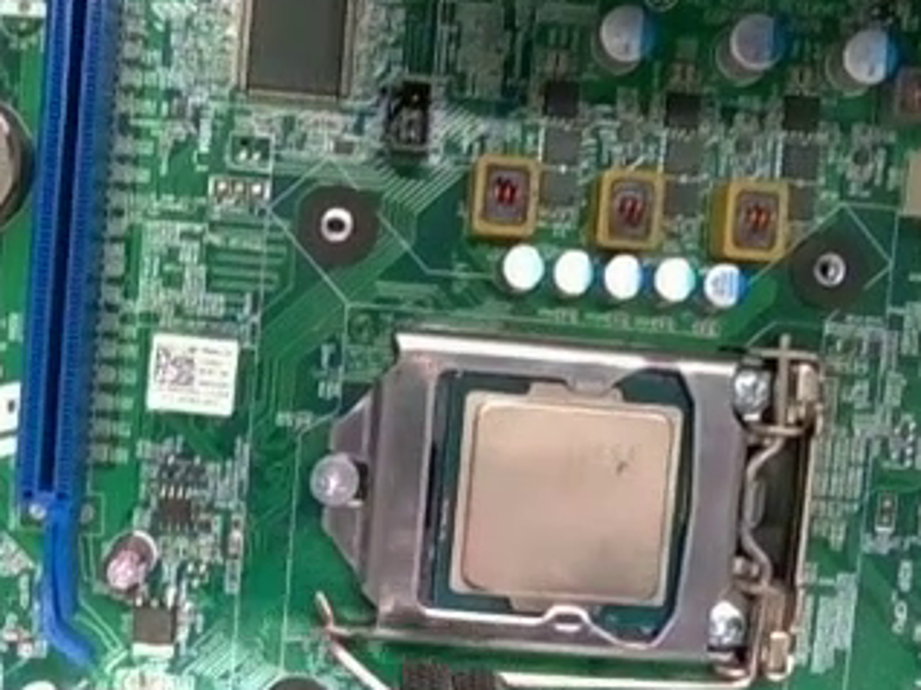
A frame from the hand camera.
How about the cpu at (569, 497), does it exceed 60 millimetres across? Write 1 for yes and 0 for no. 0
